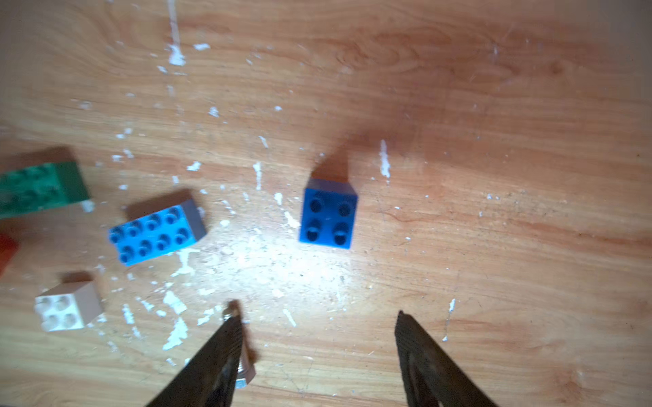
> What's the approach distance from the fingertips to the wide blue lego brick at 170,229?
roughly 3.4in
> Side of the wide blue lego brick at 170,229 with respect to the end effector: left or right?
left
